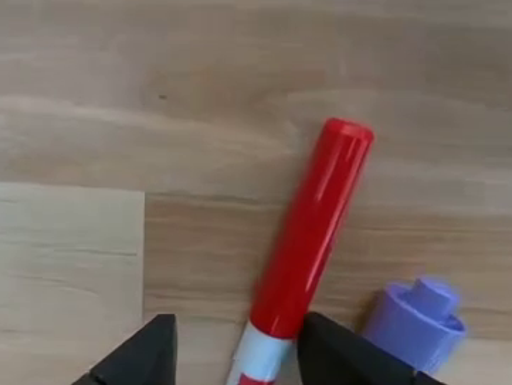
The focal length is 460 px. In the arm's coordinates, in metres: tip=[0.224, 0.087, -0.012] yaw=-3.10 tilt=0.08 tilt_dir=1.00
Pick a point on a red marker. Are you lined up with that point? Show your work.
Red marker: at (290, 282)
Spot straight below the gripper: (243, 330)
Offset right in the image ~ 0.010 m
Offset up in the image ~ 0.015 m
Image right, in the arm's axes = (cos(yaw), sin(yaw)) = (cos(-3.10), sin(-3.10)) = (-0.999, -0.042)
Image up, in the arm's axes = (-sin(yaw), cos(yaw)) = (0.042, -0.999)
Move = offset right * image right + offset up * image up = 0.010 * (-0.999, -0.042) + 0.015 * (0.042, -0.999) = (-0.009, -0.015) m
Goal = tip + move = (0.224, 0.087) + (-0.009, -0.015) = (0.215, 0.072) m
Length of the move = sqrt((-0.009)**2 + (-0.015)**2) = 0.017 m
Lined up (within 0.02 m)? 0.017 < 0.02, so yes
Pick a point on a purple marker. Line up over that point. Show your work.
Purple marker: at (414, 327)
Spot straight below the gripper: (243, 330)
Offset right in the image ~ 0.036 m
Offset up in the image ~ 0.006 m
Image right, in the arm's axes = (cos(yaw), sin(yaw)) = (cos(-3.10), sin(-3.10)) = (-0.999, -0.042)
Image up, in the arm's axes = (-sin(yaw), cos(yaw)) = (0.042, -0.999)
Move = offset right * image right + offset up * image up = 0.036 * (-0.999, -0.042) + 0.006 * (0.042, -0.999) = (-0.036, -0.008) m
Goal = tip + move = (0.224, 0.087) + (-0.036, -0.008) = (0.188, 0.079) m
Length of the move = sqrt((-0.036)**2 + (-0.008)**2) = 0.037 m
Lined up before moving (within 0.02 m)? 0.037 >= 0.02, so no
